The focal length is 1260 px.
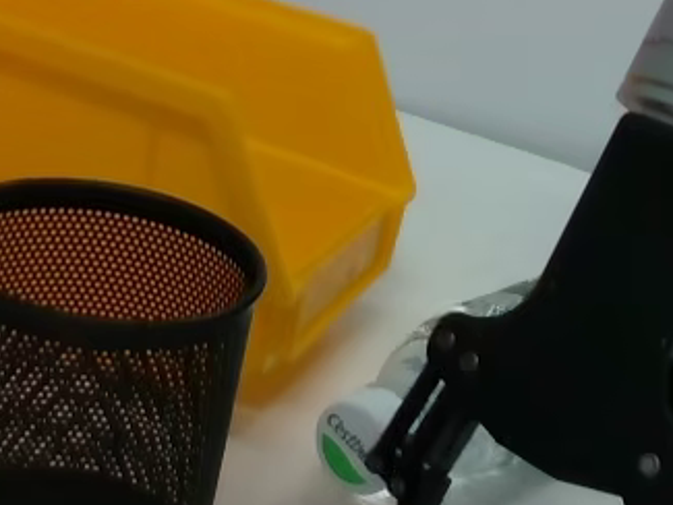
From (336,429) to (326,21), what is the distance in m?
0.20

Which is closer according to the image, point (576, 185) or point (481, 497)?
point (481, 497)

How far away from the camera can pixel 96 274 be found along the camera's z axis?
362mm

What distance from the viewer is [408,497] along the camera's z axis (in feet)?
1.15

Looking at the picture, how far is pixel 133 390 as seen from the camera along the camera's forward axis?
0.30 metres

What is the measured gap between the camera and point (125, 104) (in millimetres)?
420

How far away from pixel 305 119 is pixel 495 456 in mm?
175

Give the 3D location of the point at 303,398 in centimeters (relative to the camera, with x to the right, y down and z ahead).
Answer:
(-1.3, 5.6, 48.3)

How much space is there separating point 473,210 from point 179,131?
329mm

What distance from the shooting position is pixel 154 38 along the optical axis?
553 millimetres

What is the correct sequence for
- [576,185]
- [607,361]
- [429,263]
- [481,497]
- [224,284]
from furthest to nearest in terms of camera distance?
[576,185] > [429,263] > [481,497] > [224,284] > [607,361]

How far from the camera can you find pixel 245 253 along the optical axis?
1.125 ft

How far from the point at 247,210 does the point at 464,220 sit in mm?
301

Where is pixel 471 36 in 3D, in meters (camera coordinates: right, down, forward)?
(0.091, -0.146, 0.852)

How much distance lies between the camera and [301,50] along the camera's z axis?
0.53 meters

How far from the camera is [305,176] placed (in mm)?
544

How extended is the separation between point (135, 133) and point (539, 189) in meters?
0.40

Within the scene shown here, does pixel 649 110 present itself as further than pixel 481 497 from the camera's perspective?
No

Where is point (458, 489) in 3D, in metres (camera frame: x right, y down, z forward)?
(0.043, 0.084, 0.445)

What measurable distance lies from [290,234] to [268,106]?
0.184ft

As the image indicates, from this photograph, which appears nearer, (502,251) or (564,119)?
(502,251)

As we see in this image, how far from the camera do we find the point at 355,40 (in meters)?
0.52

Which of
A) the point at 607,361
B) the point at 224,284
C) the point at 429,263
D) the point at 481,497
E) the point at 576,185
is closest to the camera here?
the point at 607,361
